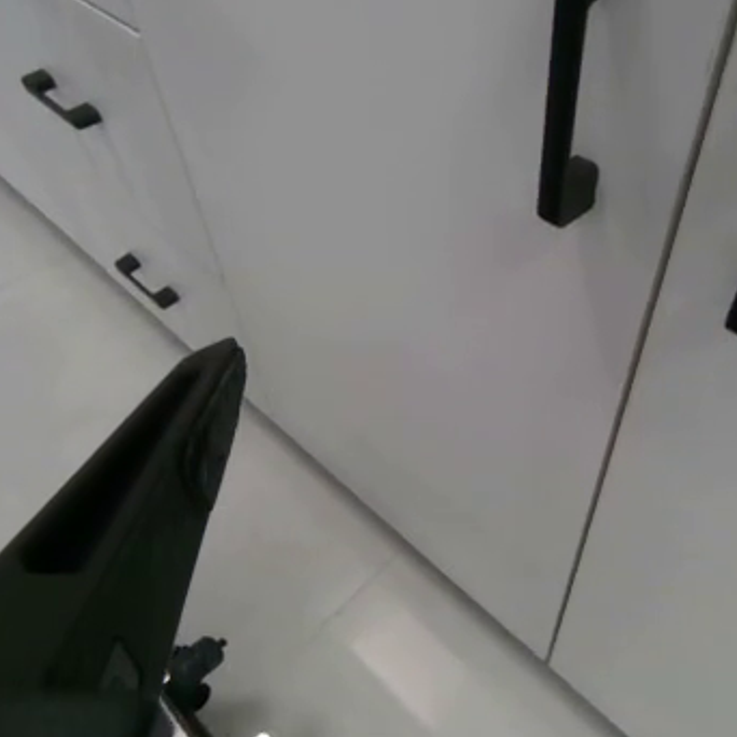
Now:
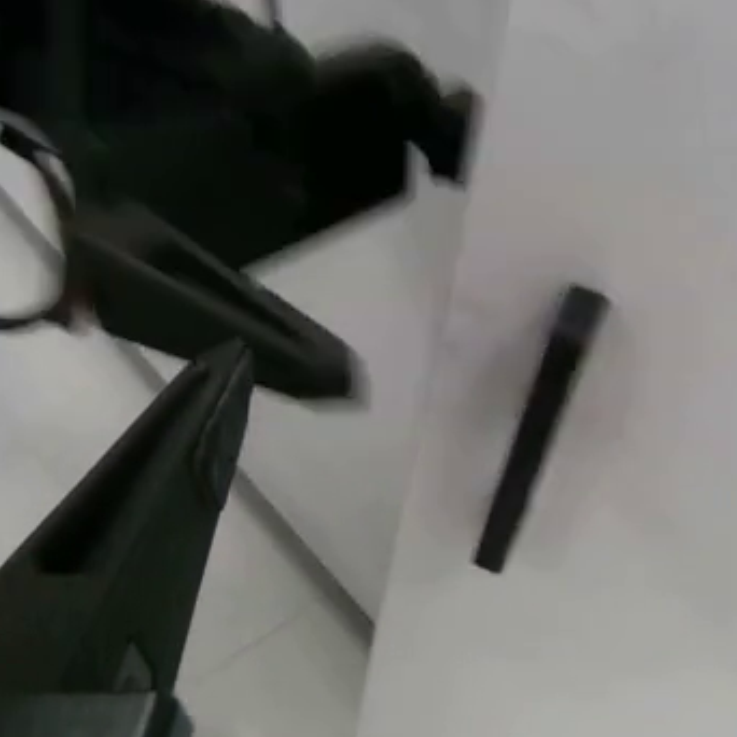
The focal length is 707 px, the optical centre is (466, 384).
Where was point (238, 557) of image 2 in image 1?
[305, 517]
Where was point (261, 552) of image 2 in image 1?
[330, 512]
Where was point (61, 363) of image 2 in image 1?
[87, 335]
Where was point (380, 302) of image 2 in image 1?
[388, 262]
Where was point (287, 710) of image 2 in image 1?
[385, 676]
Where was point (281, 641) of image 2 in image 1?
[366, 604]
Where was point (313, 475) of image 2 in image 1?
[362, 442]
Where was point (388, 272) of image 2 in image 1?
[390, 225]
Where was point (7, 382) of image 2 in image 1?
[38, 366]
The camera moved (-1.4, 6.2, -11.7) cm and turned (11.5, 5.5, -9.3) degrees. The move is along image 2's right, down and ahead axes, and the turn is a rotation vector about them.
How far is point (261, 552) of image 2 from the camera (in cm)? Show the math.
Match in image 1: (330, 512)
Lens distortion: small
Without the rotation = (330, 512) rotated by (-11.5, -5.5, 9.3) degrees = (215, 639)
Disparity in y = 639 − 552 = 87 px
Pixels from centre = 639 − 384 = 255 px
Depth = (focal length × move down − pixels from centre × move ahead) ÷ disparity = (707 × 6.2 − 255 × (-11.7)) ÷ 87 = (4383.4 − (-2983.5)) ÷ 87 = 7366.9 ÷ 87 = 84.7 cm
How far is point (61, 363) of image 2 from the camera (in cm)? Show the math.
Match in image 1: (87, 335)
Lens distortion: small
Without the rotation = (87, 335) rotated by (-11.5, -5.5, 9.3) degrees = (-2, 408)
Disparity in x = -2 − 61 = -63 px
Pixels from centre = -2 − 466 = -468 px
Depth = (focal length × move right − pixels from centre × move ahead) ÷ disparity = (707 × (-1.4) − (-468) × (-11.7)) ÷ (-63) = (-989.8 − 5475.6) ÷ (-63) = -6465.4 ÷ (-63) = 102.6 cm
